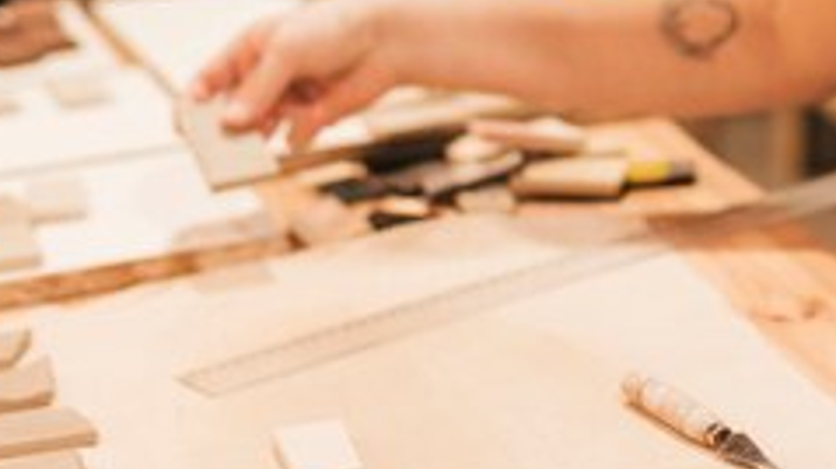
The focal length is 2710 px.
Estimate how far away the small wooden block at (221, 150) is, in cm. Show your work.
Edges: (175, 106), (279, 172)
Actual size ≈ 9.5 cm
Size in pixels = √((279 - 175)² + (172 - 106)²) = 123 px
Depth = focal length · actual size / size in pixels = 2710 · 9.5 / 123 = 209.3 cm
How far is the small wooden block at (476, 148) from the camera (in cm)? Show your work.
Edges: (447, 157), (506, 149)
Actual size ≈ 4.6 cm
Size in pixels = √((506 - 447)² + (157 - 149)²) = 60 px
Depth = focal length · actual size / size in pixels = 2710 · 4.6 / 60 = 207.8 cm
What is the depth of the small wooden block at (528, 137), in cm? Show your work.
Edges: (470, 137), (589, 137)
Actual size ≈ 9.2 cm
Size in pixels = 589 - 470 = 119 px
Depth = focal length · actual size / size in pixels = 2710 · 9.2 / 119 = 209.5 cm
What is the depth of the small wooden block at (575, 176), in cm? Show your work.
Edges: (509, 182), (626, 181)
Actual size ≈ 8.7 cm
Size in pixels = √((626 - 509)² + (182 - 181)²) = 117 px
Depth = focal length · actual size / size in pixels = 2710 · 8.7 / 117 = 201.5 cm
